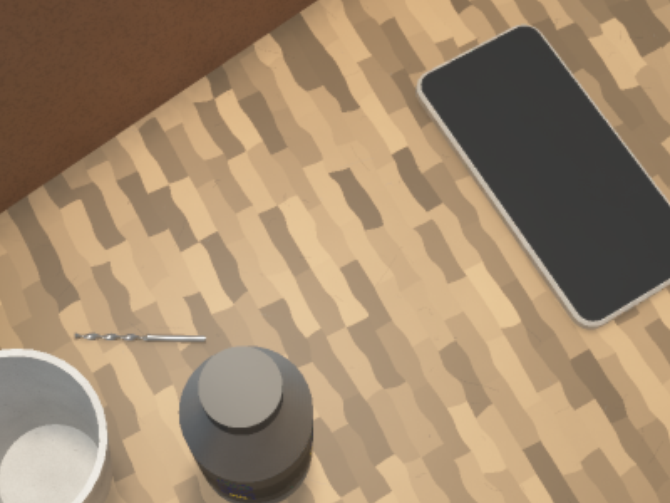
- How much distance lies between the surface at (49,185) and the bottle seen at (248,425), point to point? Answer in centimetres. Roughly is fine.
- 22 centimetres
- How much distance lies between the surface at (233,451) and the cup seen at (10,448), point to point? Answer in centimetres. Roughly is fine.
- 14 centimetres
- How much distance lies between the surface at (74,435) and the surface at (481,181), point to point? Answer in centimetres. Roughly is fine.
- 23 centimetres
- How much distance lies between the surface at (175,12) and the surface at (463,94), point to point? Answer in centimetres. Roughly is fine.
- 15 centimetres
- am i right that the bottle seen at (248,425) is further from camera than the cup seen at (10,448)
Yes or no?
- no
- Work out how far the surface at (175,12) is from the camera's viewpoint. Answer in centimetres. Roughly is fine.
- 50 centimetres
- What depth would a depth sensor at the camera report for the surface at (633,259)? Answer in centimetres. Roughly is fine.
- 52 centimetres
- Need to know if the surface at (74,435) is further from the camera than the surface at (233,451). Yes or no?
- yes
